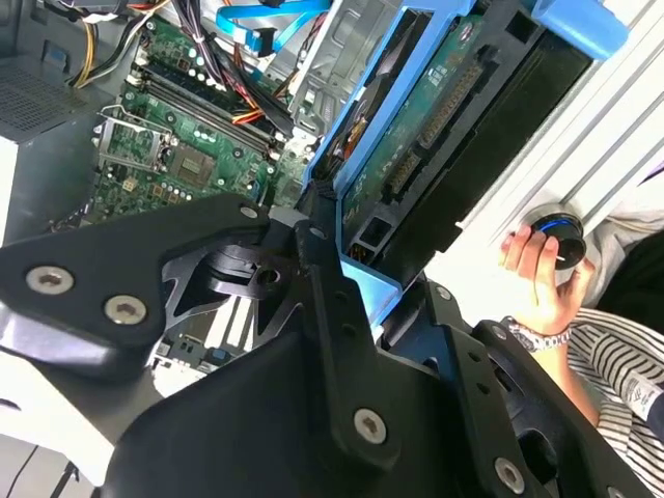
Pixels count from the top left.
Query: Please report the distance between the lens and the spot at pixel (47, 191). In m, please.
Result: Its depth is about 0.370 meters.
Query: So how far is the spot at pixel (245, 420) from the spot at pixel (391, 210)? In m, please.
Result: About 0.076 meters apart.
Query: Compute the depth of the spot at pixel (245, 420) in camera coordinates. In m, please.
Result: Close to 0.062 meters.
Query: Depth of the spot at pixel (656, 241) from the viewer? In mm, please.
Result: Close to 701 millimeters.
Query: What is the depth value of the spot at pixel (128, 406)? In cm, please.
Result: Depth: 6.2 centimeters.
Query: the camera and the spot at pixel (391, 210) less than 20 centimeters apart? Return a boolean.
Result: True
